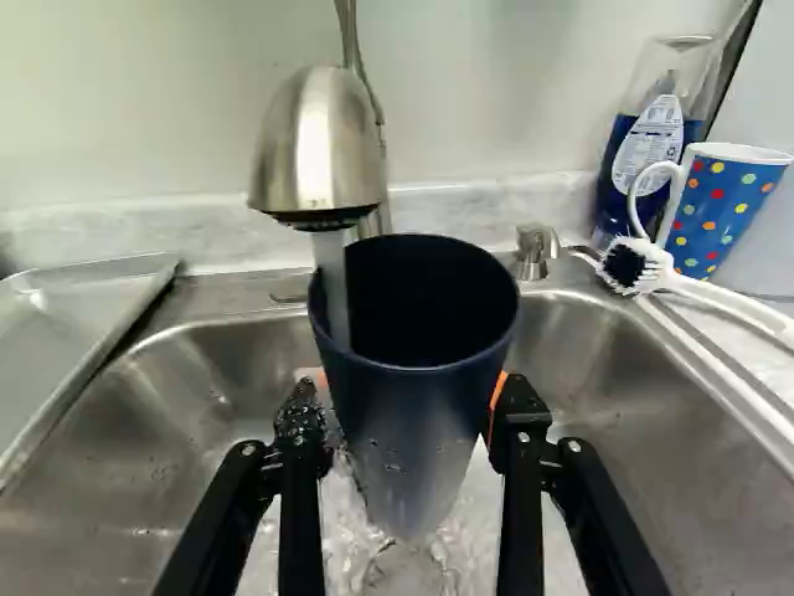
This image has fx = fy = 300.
**Question:** Would 'it's to the left of the faucet' be a correct hint for locating the spotted mug in this photo?
**Answer:** no

**Question:** Someone behind the camera is looking at the spotted mug. Which way should they turn their head to see the faucet, right or left?
**Answer:** left

